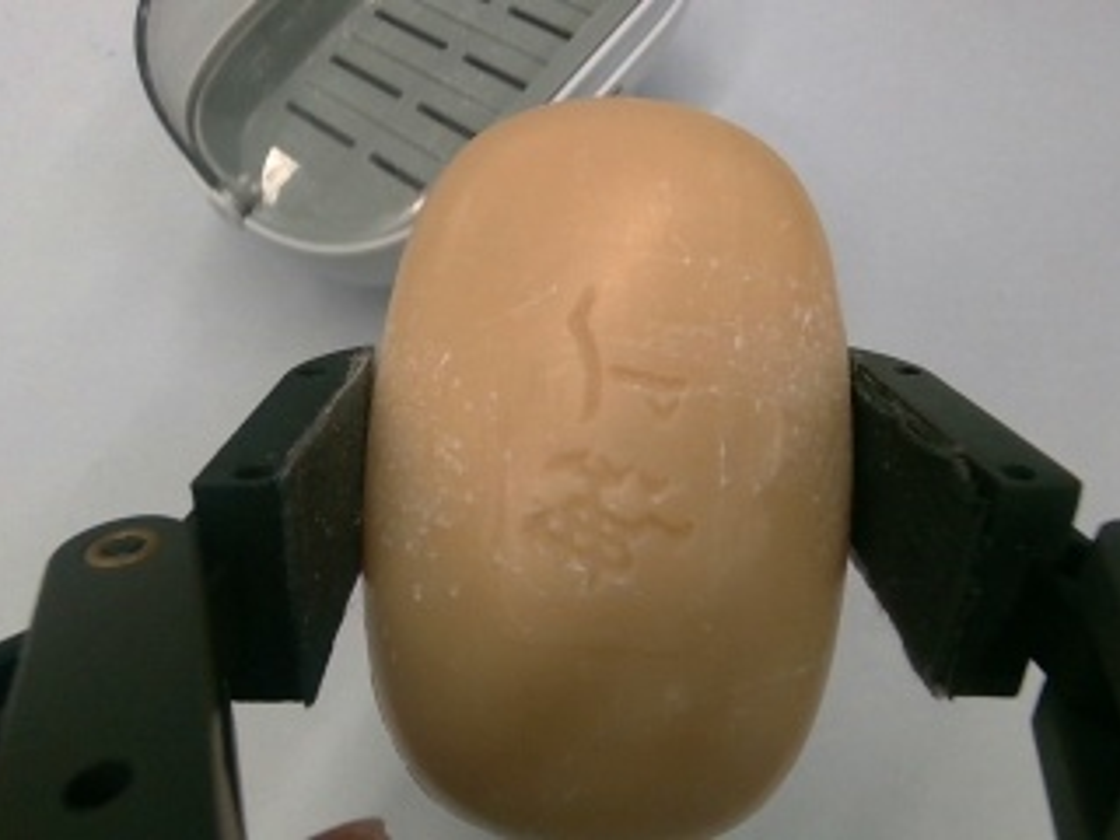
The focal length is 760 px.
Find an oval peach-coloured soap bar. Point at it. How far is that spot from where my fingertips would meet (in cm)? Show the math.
Where the fingertips would meet: pixel (586, 387), depth: about 10.8 cm
Oval peach-coloured soap bar: pixel (610, 432), depth: about 7.6 cm
Forward = object depth - fingertip depth = 7.6 - 10.8 = -3.2 cm
Right of the fingertips: about 0.1 cm
Down from the fingertips: about 0.6 cm
Straight-line distance = sqrt(forward^2 + right^2 + down^2) = sqrt((-3.2)^2 + 0.1^2 + 0.6^2) = 3.3 cm
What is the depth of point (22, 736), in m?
0.051
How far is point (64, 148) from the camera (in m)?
0.214
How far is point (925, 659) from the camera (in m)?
0.080
